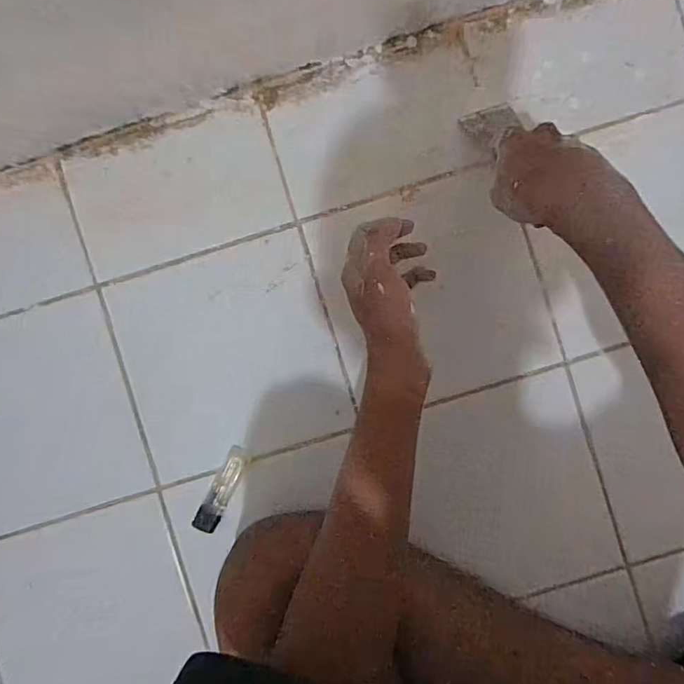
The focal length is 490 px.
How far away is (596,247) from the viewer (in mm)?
291

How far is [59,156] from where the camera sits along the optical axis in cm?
46.2

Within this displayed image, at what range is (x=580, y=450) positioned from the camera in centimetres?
47.4

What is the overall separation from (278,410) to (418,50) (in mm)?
364

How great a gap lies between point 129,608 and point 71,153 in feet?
1.676

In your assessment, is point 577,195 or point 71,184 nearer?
point 577,195

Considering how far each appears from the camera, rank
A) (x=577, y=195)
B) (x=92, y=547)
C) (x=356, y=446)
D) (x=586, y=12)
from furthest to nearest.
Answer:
(x=92, y=547)
(x=586, y=12)
(x=356, y=446)
(x=577, y=195)

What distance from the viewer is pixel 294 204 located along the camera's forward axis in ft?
1.515

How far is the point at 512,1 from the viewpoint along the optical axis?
1.480ft

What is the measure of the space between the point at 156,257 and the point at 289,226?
0.131 meters

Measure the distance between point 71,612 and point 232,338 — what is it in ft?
1.221

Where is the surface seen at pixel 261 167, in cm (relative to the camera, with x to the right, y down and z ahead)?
(-7.6, -16.6, 46.4)

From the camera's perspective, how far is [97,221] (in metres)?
0.468

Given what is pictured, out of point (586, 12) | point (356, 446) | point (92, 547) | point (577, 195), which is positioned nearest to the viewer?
point (577, 195)

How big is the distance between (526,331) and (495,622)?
0.261 m

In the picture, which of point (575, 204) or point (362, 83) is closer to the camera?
point (575, 204)

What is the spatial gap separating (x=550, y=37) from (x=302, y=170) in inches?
10.35

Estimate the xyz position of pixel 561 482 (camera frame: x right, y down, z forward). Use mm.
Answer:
(212, 135, 480)

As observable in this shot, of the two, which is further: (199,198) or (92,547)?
(92,547)

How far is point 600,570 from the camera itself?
46.7 centimetres

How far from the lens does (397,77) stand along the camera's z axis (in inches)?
17.92

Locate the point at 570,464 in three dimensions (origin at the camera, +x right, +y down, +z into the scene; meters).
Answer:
(0.220, 0.117, 0.477)

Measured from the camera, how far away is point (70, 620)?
565mm
